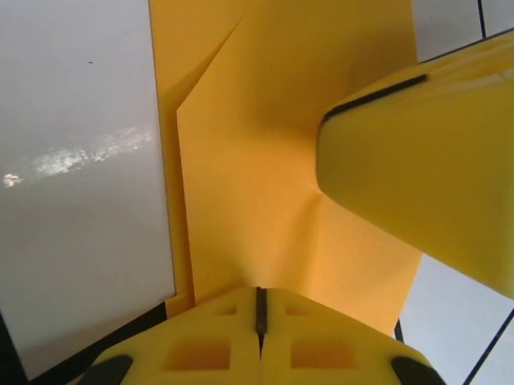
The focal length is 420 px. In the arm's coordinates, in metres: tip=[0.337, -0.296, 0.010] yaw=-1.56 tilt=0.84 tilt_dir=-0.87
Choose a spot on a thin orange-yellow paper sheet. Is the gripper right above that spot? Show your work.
Thin orange-yellow paper sheet: pixel (328, 28)
Where the gripper would land: (250, 305)
Gap right in the image ≈ 0.026 m
Gap up in the image ≈ 0.070 m
Image right, in the arm's axes = (cos(yaw), sin(yaw)) = (cos(-1.56), sin(-1.56)) = (0.011, -1.000)
Image up, in the arm's axes = (-sin(yaw), cos(yaw)) = (1.000, 0.011)
Move = gap right × image right + gap up × image up = 0.026 × (0.011, -1.000) + 0.070 × (1.000, 0.011) = (0.070, -0.025) m
Goal = tip + move = (0.337, -0.296) + (0.070, -0.025) = (0.407, -0.321) m
Length of the move = √(0.070² + (-0.025)²) = 0.074 m
Lined up (within 0.02 m)? 0.074 ≥ 0.02, so no
